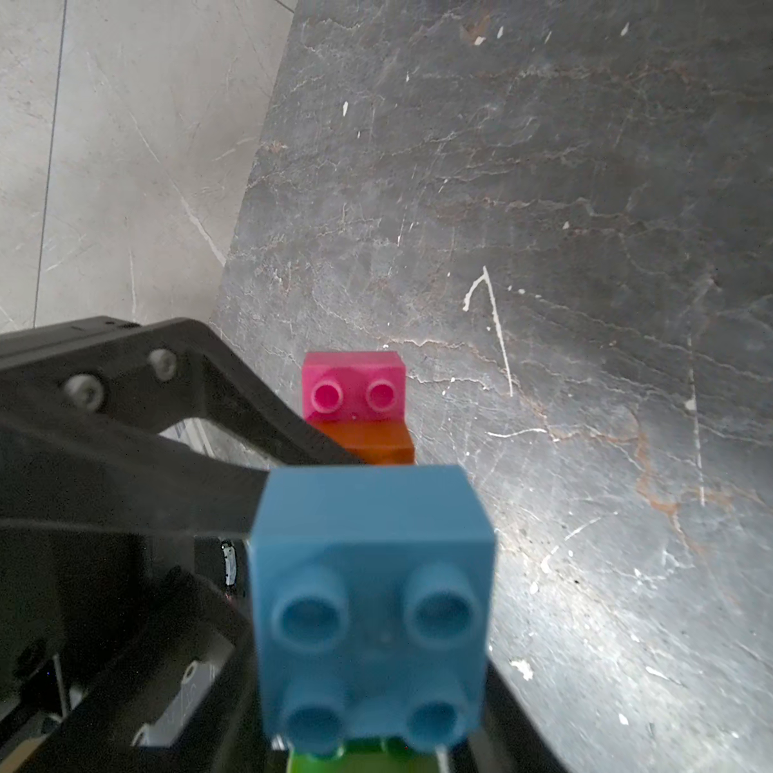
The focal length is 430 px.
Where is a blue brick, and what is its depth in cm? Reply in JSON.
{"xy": [370, 543], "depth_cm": 5.9}
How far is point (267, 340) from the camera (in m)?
0.437
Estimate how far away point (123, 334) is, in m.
0.105
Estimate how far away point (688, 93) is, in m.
0.173
